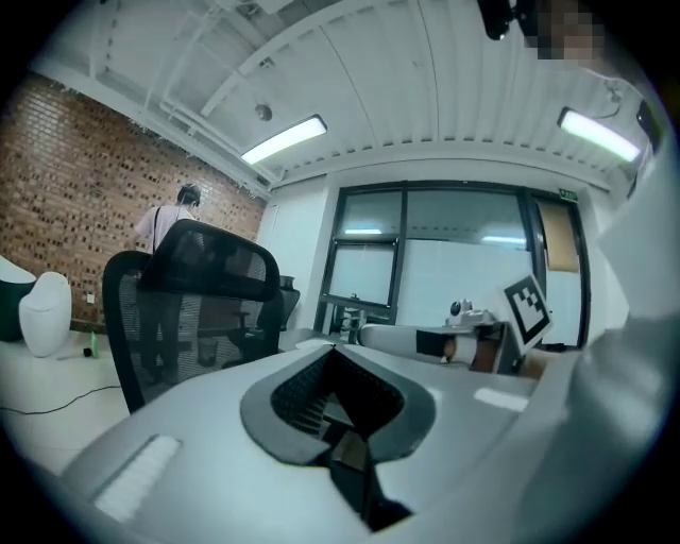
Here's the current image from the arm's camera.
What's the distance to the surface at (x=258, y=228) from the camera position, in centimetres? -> Around 268.4 cm.
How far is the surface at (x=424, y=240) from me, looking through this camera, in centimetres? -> Looks like 174.1 cm.
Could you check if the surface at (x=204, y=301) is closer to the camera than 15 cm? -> no
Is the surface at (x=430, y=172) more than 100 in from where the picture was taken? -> no
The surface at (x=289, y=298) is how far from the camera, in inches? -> 71.2 in or so.
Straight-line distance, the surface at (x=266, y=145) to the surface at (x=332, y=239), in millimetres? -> Roughly 1428 mm in a straight line.
